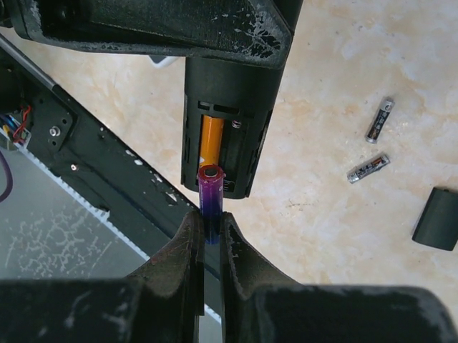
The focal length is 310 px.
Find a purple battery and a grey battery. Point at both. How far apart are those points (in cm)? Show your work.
Purple battery: pixel (210, 175), depth: about 12.6 cm
Grey battery: pixel (375, 164), depth: about 30.7 cm
Difference across the image: about 15.9 cm
Depth difference = 30.7 - 12.6 = 18.1 cm
Straight-line distance = sqrt(difference across the image^2 + depth difference^2) = sqrt(15.9^2 + 18.1^2) = 24.1 cm
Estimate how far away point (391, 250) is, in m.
0.34
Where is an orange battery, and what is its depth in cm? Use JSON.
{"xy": [212, 124], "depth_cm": 14.0}
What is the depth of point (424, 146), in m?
0.29
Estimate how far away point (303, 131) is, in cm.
32.3
